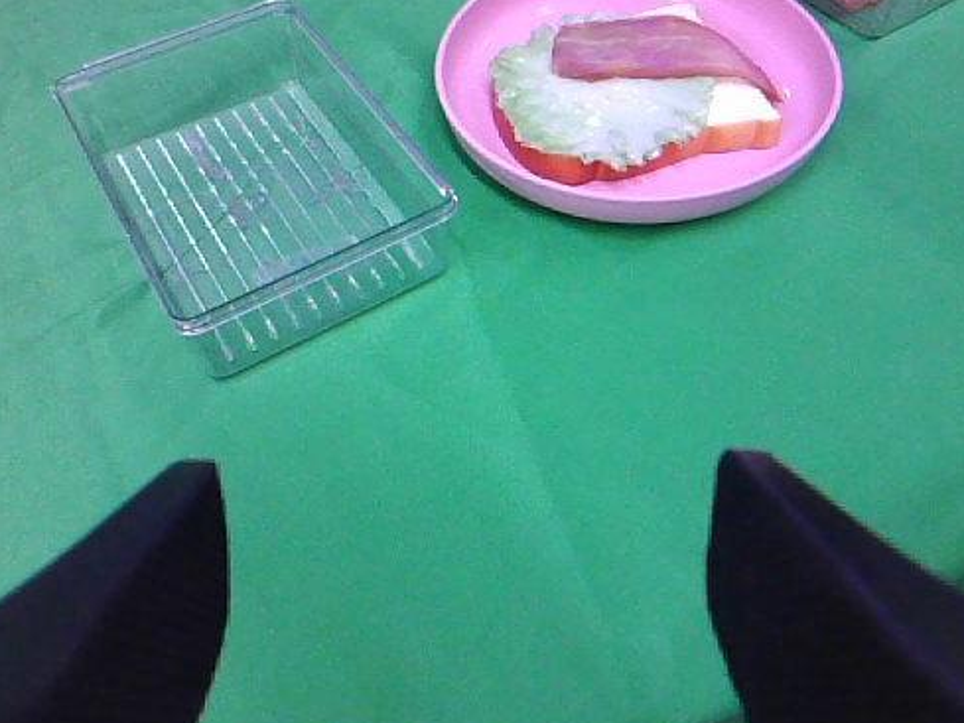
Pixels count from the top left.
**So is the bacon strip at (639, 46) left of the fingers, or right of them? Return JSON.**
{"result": "right"}

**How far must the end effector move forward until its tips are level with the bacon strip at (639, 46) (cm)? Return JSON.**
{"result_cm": 42.6}

